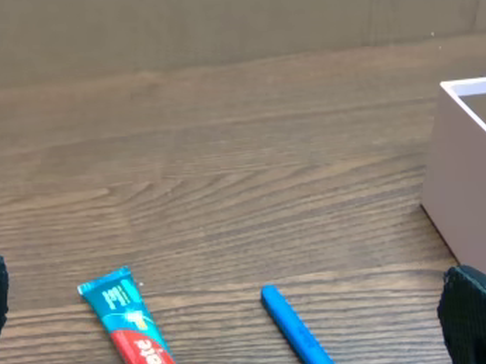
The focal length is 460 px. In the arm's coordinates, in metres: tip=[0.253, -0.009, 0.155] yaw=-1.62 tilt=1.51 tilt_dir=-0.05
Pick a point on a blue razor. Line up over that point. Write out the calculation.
Blue razor: pixel (294, 328)
Spot straight below the gripper: below the picture
Error right in the picture ≈ 0.028 m
Error up in the picture ≈ 0.097 m
Picture right, in the arm's axes = (cos(yaw), sin(yaw)) = (cos(-1.62), sin(-1.62)) = (-0.049, -0.999)
Picture up, in the arm's axes = (-sin(yaw), cos(yaw)) = (0.999, -0.049)
Move = error right × picture right + error up × picture up = 0.028 × (-0.049, -0.999) + 0.097 × (0.999, -0.049) = (0.096, -0.033) m
Goal = tip + move = (0.253, -0.009) + (0.096, -0.033) = (0.349, -0.042) m
Length of the move = √(0.096² + (-0.033)²) = 0.102 m
Lined up before moving (within 0.02 m)? 0.102 ≥ 0.02, so no
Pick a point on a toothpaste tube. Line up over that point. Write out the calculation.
Toothpaste tube: pixel (128, 323)
Spot straight below the gripper: below the picture
Error right in the picture ≈ -0.066 m
Error up in the picture ≈ 0.103 m
Picture right, in the arm's axes = (cos(yaw), sin(yaw)) = (cos(-1.62), sin(-1.62)) = (-0.049, -0.999)
Picture up, in the arm's axes = (-sin(yaw), cos(yaw)) = (0.999, -0.049)
Move = error right × picture right + error up × picture up = -0.066 × (-0.049, -0.999) + 0.103 × (0.999, -0.049) = (0.106, 0.061) m
Goal = tip + move = (0.253, -0.009) + (0.106, 0.061) = (0.359, 0.052) m
Length of the move = √(0.106² + 0.061²) = 0.122 m
Lined up before moving (within 0.02 m)? 0.122 ≥ 0.02, so no
